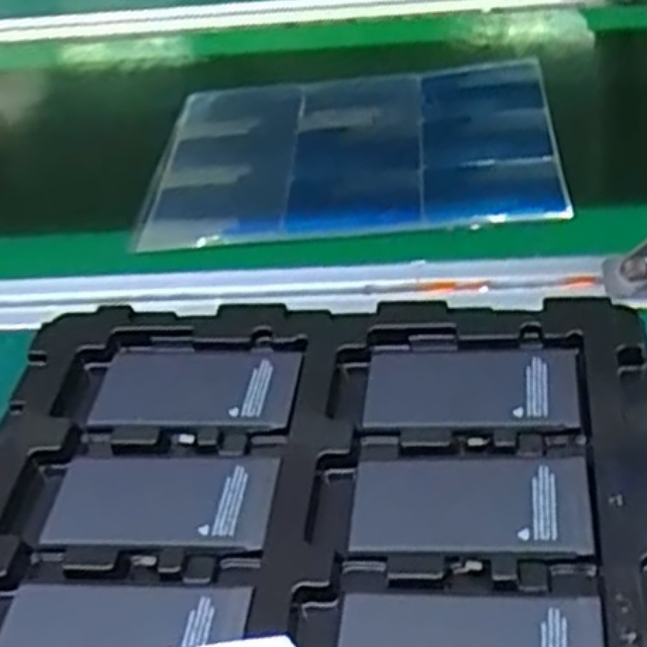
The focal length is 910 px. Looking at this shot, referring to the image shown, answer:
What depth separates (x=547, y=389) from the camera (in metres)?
0.369

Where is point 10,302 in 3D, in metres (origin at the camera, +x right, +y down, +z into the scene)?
(-0.170, -0.011, 0.509)

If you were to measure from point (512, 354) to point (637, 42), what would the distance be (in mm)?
404

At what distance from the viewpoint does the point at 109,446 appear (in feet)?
1.267

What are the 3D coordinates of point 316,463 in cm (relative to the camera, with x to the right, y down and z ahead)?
(-0.3, 5.6, 36.1)

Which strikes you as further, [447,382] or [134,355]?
[134,355]

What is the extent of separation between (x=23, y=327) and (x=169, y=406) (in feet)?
0.457

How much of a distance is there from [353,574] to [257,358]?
0.116 m

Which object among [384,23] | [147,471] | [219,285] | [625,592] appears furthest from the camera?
[384,23]

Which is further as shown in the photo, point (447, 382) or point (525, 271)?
point (525, 271)

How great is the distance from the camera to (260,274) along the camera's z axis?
19.22 inches

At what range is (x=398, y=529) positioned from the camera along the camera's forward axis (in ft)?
1.090

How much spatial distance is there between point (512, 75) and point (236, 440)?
0.347 m

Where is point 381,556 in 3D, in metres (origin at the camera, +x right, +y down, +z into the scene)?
(0.021, 0.085, 0.326)

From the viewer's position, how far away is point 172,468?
0.371 meters

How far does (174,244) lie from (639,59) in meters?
0.399

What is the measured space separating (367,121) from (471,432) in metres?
0.295

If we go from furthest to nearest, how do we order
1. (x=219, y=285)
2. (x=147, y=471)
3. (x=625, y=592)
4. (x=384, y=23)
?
(x=384, y=23), (x=219, y=285), (x=147, y=471), (x=625, y=592)

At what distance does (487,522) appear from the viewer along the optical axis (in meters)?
0.325

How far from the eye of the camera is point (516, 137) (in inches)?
21.93

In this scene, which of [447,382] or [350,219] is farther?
[350,219]

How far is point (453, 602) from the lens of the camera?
0.307 metres

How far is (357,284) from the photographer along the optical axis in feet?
1.581
